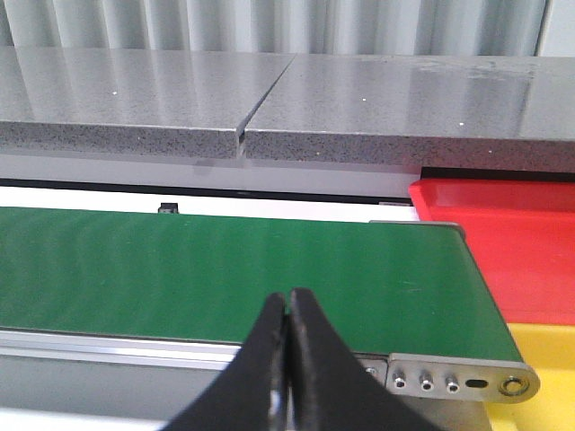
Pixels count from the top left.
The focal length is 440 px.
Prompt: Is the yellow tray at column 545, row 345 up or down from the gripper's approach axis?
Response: Move the gripper down.

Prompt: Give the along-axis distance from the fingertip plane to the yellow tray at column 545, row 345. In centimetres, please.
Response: About 17.1 cm, forward only.

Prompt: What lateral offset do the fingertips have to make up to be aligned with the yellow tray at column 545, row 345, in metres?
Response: 0.185 m right.

